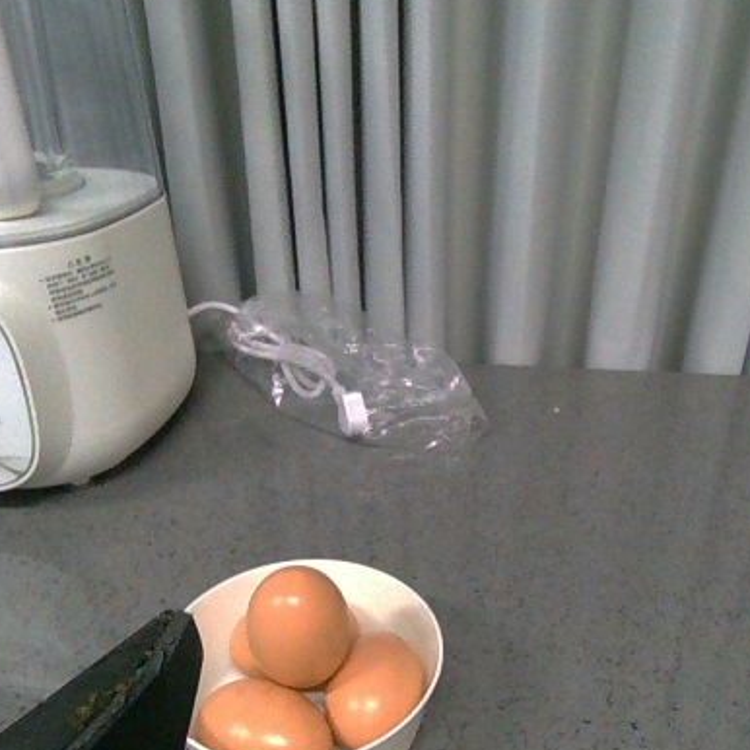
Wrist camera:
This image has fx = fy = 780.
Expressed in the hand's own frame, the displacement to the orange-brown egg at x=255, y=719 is 3.1in to the left, 6.6in down and 5.3in forward.
